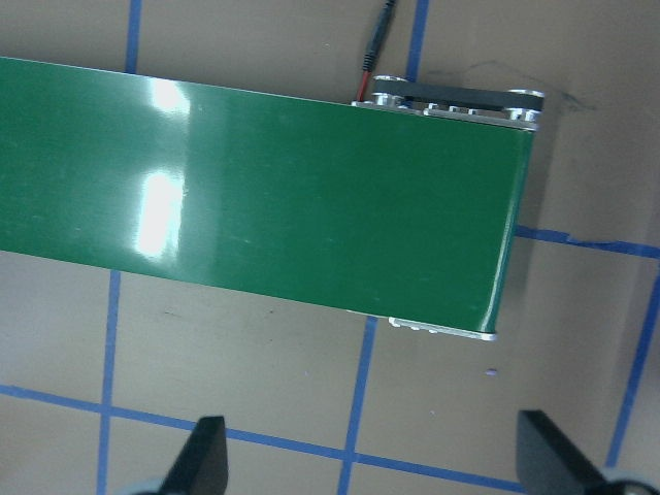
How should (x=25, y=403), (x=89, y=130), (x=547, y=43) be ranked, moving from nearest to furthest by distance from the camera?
(x=89, y=130) < (x=547, y=43) < (x=25, y=403)

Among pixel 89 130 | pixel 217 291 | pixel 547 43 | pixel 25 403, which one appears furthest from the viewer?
pixel 25 403

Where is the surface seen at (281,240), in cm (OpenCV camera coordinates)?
(-4.2, -0.3, 36.1)

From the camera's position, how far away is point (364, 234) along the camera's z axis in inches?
13.97

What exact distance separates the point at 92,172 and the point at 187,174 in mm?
75

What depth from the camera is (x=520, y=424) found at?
0.472 feet

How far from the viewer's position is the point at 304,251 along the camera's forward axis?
0.360 m

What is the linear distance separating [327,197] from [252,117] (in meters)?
0.080

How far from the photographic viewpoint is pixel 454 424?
0.452 meters

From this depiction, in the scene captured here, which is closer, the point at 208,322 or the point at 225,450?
the point at 225,450

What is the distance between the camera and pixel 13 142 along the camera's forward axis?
0.368 meters

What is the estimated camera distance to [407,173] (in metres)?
0.345

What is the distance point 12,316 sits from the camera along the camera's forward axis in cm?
46.9

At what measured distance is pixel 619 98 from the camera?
15.52 inches

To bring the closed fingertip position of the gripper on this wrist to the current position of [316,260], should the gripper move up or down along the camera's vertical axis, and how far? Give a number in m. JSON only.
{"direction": "up", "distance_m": 0.048}

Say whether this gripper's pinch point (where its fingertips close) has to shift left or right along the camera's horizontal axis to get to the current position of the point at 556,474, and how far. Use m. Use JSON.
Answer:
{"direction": "right", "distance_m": 0.044}

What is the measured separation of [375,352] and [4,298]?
36.7 cm

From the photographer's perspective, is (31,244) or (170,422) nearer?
(31,244)

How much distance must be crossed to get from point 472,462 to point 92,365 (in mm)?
383

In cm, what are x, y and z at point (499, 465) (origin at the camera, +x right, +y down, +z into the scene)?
(15.6, 21.2, 45.5)

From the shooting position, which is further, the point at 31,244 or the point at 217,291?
the point at 217,291

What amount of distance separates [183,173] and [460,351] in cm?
28.7

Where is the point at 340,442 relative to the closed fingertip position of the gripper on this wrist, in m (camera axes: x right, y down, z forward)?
(-0.006, 0.133, 0.304)

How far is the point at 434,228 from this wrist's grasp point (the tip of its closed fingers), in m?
0.213

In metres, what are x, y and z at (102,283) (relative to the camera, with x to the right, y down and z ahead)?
(-0.224, 0.037, 0.456)

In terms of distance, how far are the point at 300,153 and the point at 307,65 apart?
0.106 metres

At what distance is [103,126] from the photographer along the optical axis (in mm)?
359
